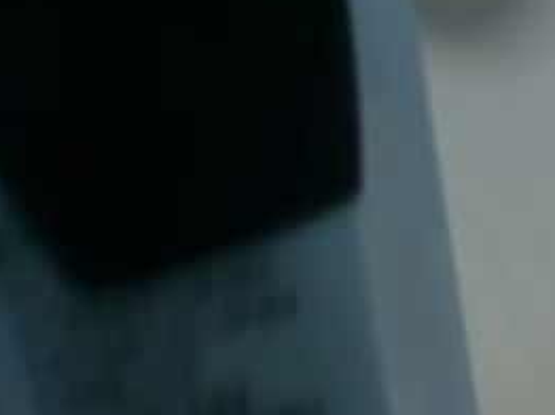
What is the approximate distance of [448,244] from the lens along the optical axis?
1.306 ft

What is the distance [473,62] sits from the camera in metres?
0.437

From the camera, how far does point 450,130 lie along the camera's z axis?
0.425 m

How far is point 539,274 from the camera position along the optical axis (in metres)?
0.407

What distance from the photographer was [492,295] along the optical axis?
0.401 metres

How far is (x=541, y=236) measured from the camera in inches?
16.25

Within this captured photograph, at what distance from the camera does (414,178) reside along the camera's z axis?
0.401 meters

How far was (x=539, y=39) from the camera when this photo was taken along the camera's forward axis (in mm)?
446
